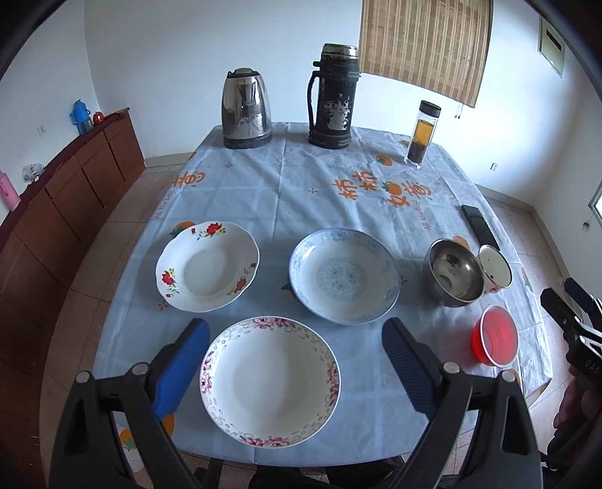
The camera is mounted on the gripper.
Question: Are the camera and the red-flowered plate @ (208, 266) less than 6.9 inches apart? Reply YES or NO.
Answer: NO

Question: Tell me the distance from the camera to the spot at (371, 417).
Answer: Approximately 9.5 inches

Question: Depth of the steel kettle @ (247, 109) from the viewer?
Answer: Approximately 21.9 inches

Question: camera to the pink-flowered plate @ (269, 382) distance pls
Answer: Approximately 10.6 inches

Question: distance from camera to the blue-patterned plate @ (344, 275)?
Answer: Approximately 14.5 inches

Question: Out of the spot at (467, 172) and the spot at (383, 212), which is closer in?
Answer: The spot at (383, 212)

Question: Say the depth of the spot at (147, 338).
Answer: Approximately 11.5 inches

